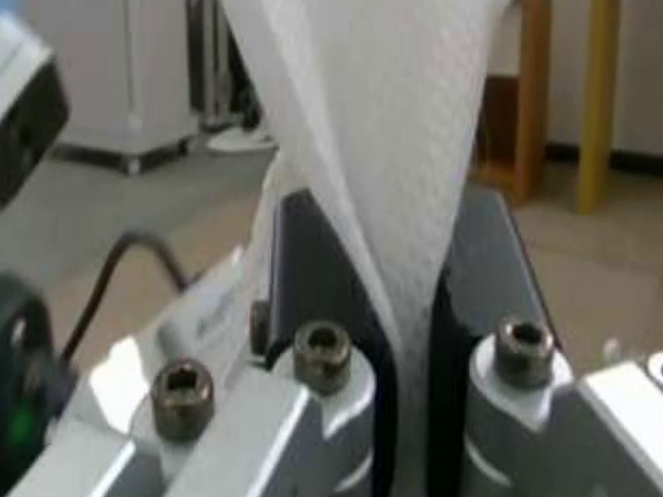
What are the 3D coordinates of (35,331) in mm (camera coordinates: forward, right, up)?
(223, -95, -20)

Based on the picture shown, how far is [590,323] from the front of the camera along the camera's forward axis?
1.35 metres

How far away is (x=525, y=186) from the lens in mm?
1943

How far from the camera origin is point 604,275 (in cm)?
154.2

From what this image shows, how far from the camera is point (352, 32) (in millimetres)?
111

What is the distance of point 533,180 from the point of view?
2025 millimetres

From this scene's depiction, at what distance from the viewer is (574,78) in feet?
7.35

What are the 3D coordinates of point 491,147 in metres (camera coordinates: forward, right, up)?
(2.012, 0.460, 0.221)

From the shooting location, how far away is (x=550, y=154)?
7.617ft

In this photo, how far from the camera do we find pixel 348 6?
11.0cm

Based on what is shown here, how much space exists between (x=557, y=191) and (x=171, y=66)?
129.6cm

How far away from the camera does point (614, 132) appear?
2.23m

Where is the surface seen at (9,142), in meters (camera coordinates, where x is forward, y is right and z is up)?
(0.245, -0.115, 0.028)
